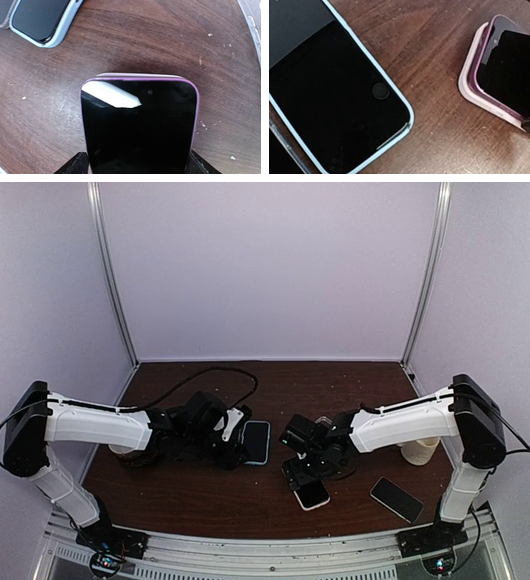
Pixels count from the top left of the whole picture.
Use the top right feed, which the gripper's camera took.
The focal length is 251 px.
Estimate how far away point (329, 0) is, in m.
0.20
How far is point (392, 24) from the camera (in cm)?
20.0
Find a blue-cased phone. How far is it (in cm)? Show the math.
Location: (324, 76)
Edge pixels: (276, 110), (362, 44)
Size in the image = sqrt((362 - 276)^2 + (110 - 44)^2) = 108 px
Physical size ≈ 7.6 cm
Depth = focal length * physical size / size in the image = 251 * 7.6 / 108 = 17.7 cm
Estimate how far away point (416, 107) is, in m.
0.19
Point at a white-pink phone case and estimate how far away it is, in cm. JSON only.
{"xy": [464, 84], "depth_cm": 18.8}
